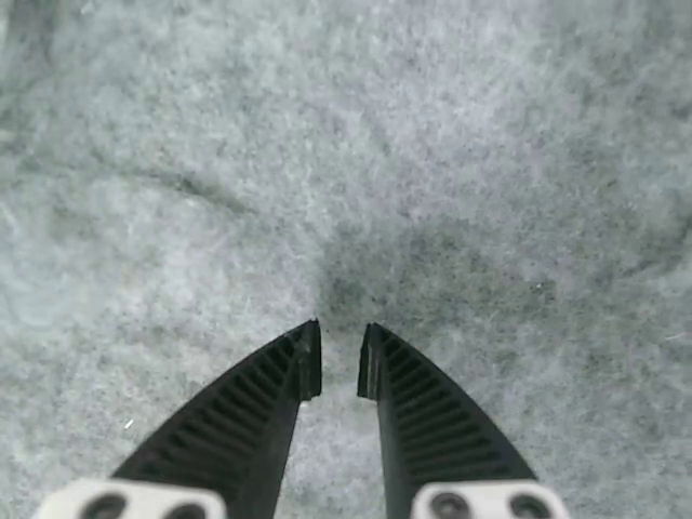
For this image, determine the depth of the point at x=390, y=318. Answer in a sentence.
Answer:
That's 5.1 inches.
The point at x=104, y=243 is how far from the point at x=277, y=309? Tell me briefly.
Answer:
Around 1.8 inches, point to point.
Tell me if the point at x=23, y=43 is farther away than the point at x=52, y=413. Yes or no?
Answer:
no
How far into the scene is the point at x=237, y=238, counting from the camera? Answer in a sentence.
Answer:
That's 4.9 inches.
